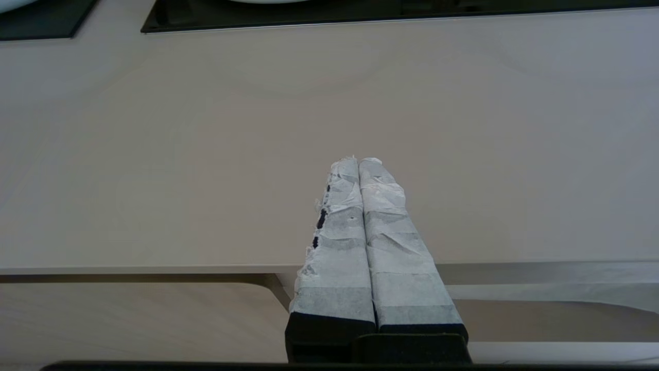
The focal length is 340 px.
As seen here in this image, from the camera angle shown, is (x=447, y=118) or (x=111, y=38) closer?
(x=447, y=118)

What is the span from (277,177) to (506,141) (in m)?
0.193

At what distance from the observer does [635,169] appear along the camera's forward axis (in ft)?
0.836

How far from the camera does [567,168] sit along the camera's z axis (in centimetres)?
26.0

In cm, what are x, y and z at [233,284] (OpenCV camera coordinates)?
(-6.7, 6.6, 23.2)

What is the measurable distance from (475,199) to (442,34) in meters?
0.207

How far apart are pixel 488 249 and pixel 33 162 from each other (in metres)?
0.393

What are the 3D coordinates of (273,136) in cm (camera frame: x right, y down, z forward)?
(-5.1, -4.7, 29.8)

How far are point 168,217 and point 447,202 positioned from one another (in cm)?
21.5

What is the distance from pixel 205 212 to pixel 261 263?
6.5cm

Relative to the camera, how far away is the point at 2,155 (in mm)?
309

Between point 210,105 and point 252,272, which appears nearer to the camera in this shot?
point 252,272

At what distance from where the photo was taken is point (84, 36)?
405 mm

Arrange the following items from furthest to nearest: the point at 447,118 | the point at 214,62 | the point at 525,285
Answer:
the point at 214,62, the point at 447,118, the point at 525,285

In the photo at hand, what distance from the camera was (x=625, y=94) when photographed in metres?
0.297

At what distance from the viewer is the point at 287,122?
306 millimetres

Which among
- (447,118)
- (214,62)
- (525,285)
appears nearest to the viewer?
(525,285)

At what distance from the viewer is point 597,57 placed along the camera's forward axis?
1.067 ft

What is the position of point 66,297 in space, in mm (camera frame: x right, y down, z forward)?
(-199, 81, 249)

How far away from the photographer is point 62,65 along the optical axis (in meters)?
0.377

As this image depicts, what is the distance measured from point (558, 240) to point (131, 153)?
0.352 meters

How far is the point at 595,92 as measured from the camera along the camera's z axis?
30.1cm

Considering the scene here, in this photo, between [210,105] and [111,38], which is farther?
[111,38]
